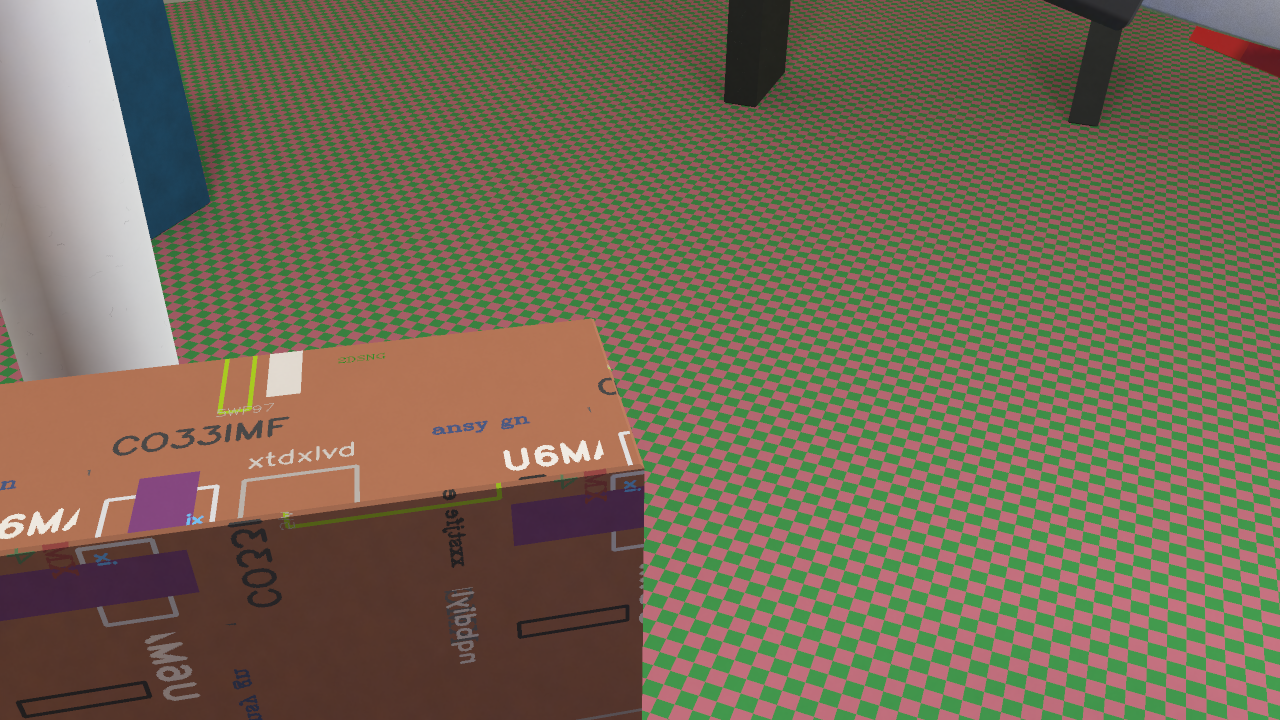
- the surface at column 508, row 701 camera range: 0.9 ft
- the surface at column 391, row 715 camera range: 0.9 ft
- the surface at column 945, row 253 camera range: 7.1 ft
